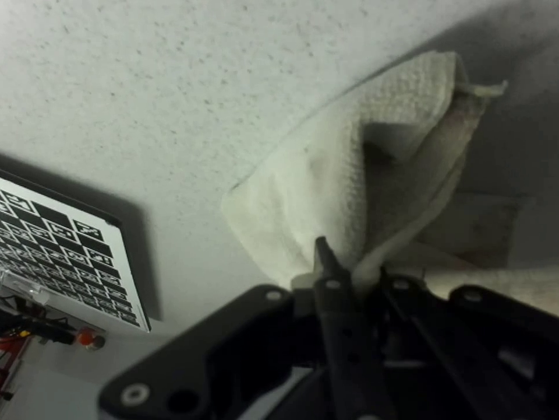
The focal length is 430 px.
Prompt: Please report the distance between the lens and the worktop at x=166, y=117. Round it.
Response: About 21 cm.

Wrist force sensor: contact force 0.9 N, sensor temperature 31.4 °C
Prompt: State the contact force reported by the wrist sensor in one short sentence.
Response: The contact force is 0.9 N.

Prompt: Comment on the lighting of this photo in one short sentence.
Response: The lighting is uneven, with a brighter surface at the upper left and dark shadows towards the lower right.

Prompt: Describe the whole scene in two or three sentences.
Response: A black gripper reaches in from the bottom of the view towards a crumpled, off-white cloth on a pale speckled surface. Part of a board with a black-and-white marker pattern shows at the left, with some red and black wires near the lower-left corner.

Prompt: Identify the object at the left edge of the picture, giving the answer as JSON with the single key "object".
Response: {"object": "black-and-white calibration board"}

